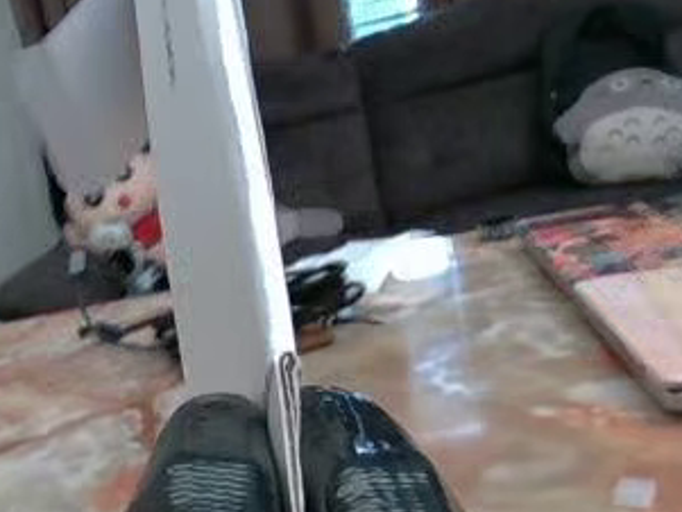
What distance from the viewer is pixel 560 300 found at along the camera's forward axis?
63.4cm

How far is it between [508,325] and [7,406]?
358 mm

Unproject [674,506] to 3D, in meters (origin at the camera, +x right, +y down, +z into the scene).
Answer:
(0.130, 0.100, 0.377)

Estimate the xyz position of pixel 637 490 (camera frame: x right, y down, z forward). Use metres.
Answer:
(0.121, 0.098, 0.392)

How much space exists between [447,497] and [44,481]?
48.1 centimetres

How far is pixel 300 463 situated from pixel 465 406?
0.430 metres

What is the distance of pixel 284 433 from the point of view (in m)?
0.083

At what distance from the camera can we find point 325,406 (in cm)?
8.4

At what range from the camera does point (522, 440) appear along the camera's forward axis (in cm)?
45.1

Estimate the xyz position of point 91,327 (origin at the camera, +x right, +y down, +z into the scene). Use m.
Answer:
(-0.210, 0.060, 0.753)

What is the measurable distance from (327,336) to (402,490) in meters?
0.575

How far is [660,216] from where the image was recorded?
718mm

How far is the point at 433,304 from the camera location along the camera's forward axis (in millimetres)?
678

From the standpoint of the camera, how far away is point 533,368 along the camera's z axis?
53.4cm

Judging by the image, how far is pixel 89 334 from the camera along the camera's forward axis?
0.762 m

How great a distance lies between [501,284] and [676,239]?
0.116 m

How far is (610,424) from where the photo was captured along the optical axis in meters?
0.454
